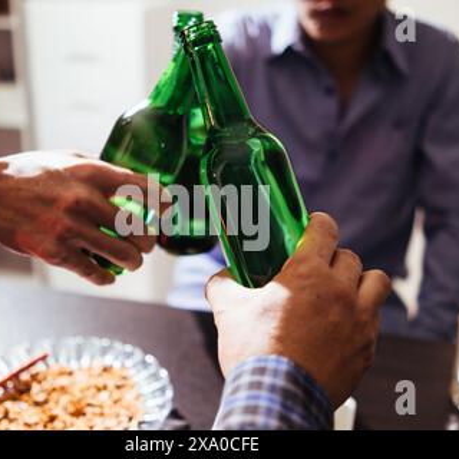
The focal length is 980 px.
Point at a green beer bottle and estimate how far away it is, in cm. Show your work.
Location: (241, 168)
Opposite edges: (201, 25), (273, 274)
Span in pixels = √((273 − 201)² + (274 − 25)²) = 259 px
Real span ≈ 20.2 cm
Distance = focal length × real span ÷ span in pixels = 980 × 20.2 ÷ 259 = 76.4 cm
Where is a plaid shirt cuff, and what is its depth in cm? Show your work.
Location: (273, 398)
Opposite edges: (223, 395), (330, 403)
Span in pixels = √((330 − 223)² + (403 − 395)²) = 107 px
Real span ≈ 7.5 cm
Distance = focal length × real span ÷ span in pixels = 980 × 7.5 ÷ 107 = 68.7 cm
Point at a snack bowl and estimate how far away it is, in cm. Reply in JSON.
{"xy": [71, 359], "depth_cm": 100.7}
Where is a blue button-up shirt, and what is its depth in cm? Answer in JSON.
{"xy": [370, 155], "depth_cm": 141.3}
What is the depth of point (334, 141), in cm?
141.2
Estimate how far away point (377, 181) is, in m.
1.42
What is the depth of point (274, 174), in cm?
76.4
